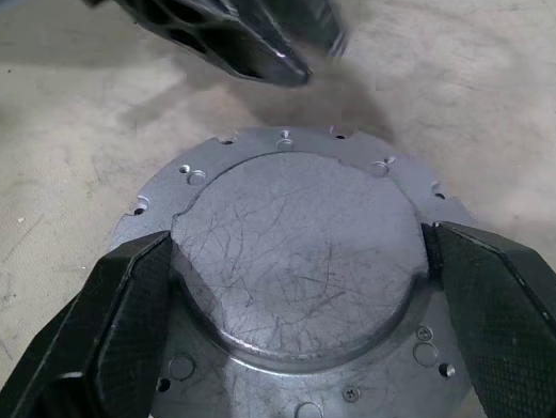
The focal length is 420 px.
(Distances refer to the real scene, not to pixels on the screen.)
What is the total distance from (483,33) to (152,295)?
213mm

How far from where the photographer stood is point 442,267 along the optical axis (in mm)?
96

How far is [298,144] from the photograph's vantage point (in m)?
0.119

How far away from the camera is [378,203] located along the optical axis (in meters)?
0.104

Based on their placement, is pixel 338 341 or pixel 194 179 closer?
pixel 338 341

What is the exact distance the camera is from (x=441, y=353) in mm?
88

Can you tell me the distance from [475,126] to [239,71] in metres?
0.117

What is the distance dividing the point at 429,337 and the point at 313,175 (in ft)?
0.153

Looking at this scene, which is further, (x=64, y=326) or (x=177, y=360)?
(x=177, y=360)

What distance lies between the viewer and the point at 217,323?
0.087m

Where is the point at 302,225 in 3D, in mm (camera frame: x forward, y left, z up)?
(100, -6, -4)

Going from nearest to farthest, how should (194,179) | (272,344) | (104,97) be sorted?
(272,344), (194,179), (104,97)

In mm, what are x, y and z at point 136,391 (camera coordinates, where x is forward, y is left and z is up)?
(71, 24, -31)

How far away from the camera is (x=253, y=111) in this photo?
0.606 ft

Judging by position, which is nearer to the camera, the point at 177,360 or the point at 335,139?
the point at 177,360

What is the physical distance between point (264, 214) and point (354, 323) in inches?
1.29

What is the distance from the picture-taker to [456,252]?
0.091 meters

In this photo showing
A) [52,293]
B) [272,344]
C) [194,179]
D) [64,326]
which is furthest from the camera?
[52,293]

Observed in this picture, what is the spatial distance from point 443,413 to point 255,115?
13.5cm

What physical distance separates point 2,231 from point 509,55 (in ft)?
0.774

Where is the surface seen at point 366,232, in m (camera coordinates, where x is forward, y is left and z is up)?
(0.099, -0.021, -0.005)

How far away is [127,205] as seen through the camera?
15.7 centimetres

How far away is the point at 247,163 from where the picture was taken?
0.110 metres
